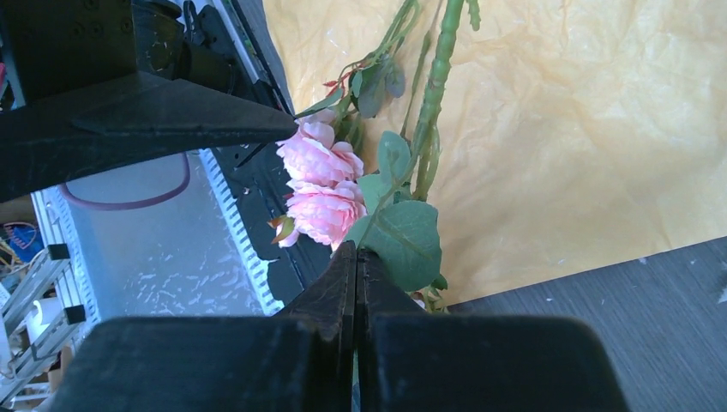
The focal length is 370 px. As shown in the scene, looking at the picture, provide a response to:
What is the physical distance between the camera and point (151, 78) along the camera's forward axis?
158mm

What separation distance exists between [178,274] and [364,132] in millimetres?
322

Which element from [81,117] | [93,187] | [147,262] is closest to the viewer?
[81,117]

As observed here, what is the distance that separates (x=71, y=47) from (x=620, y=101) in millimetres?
293

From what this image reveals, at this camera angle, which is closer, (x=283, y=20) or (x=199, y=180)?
(x=283, y=20)

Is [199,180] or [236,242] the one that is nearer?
[236,242]

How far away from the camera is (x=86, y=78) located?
5.53 inches

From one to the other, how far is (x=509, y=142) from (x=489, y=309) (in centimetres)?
13.0

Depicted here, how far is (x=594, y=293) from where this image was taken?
0.254m

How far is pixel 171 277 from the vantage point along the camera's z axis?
49.1 centimetres

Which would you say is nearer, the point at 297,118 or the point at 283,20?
the point at 297,118

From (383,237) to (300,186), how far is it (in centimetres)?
19.1

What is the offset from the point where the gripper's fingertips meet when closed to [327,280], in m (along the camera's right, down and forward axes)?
(-0.007, 0.003, -0.050)

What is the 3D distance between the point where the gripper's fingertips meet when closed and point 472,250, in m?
0.170

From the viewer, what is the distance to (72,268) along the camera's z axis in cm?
63.4

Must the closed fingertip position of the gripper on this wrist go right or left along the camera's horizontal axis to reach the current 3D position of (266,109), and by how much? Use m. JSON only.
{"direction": "left", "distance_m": 0.040}

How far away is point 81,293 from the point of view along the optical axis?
24.32 inches

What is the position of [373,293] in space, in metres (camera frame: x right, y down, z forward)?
(0.002, 0.021, 0.089)

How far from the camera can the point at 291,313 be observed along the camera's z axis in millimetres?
80

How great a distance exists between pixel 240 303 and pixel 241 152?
173mm

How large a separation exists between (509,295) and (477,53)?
7.47 inches

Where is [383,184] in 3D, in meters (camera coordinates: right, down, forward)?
(0.007, -0.009, 0.144)

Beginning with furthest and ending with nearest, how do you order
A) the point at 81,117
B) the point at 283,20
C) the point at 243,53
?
1. the point at 243,53
2. the point at 283,20
3. the point at 81,117

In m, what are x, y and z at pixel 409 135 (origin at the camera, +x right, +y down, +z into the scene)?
(0.038, -0.062, 0.321)

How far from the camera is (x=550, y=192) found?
264 mm

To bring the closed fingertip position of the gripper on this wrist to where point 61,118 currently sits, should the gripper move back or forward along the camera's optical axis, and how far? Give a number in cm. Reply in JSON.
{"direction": "back", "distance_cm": 3.1}

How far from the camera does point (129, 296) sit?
0.542 m
